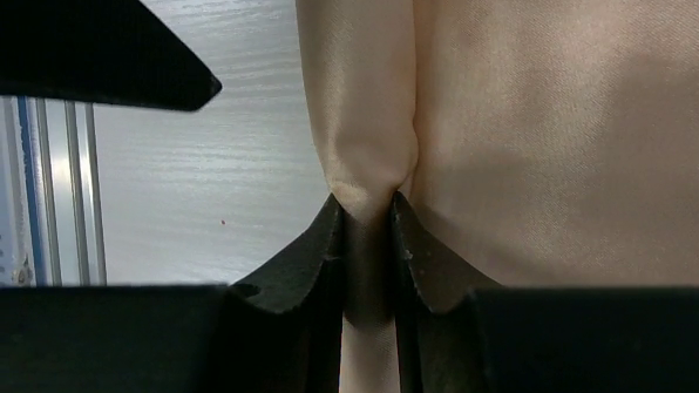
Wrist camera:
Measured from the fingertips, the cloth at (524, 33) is 7.2 cm away.
